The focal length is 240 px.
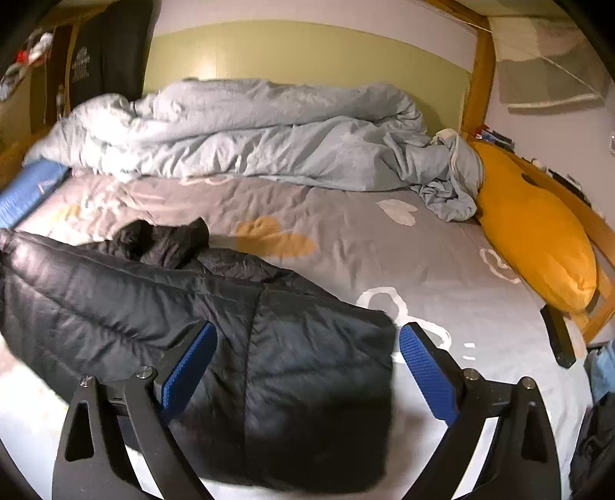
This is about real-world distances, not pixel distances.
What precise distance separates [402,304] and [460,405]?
0.260 metres

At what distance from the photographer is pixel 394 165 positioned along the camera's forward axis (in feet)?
1.983

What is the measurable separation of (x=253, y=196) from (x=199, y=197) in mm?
125

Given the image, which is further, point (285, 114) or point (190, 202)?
point (285, 114)

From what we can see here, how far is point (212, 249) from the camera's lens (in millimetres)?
305

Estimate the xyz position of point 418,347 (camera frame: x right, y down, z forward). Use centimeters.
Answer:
(4.9, 4.0, 9.0)

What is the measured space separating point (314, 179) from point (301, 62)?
563mm

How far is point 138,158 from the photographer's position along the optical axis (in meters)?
0.506

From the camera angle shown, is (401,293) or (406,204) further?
(406,204)

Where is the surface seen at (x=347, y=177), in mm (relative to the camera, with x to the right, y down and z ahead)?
(106, -202, 574)

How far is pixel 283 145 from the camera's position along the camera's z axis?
54.1cm

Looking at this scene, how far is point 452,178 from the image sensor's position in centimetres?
56.7

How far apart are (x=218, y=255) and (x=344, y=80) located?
0.860 m

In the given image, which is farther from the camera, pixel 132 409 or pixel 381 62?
pixel 381 62

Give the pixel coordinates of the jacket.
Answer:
(288, 365)

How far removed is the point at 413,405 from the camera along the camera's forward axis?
0.186 meters

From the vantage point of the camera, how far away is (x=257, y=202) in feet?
1.572

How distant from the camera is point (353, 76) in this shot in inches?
28.44
